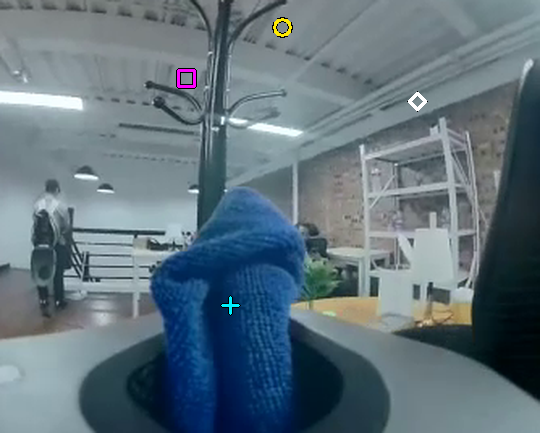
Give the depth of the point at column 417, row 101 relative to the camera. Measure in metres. 2.55 m
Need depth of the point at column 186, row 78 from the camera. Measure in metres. 2.80 m
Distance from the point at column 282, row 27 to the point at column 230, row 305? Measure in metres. 2.63 m
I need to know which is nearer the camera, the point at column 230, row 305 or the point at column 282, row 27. The point at column 230, row 305
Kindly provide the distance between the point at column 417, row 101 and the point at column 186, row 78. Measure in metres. 2.96 m
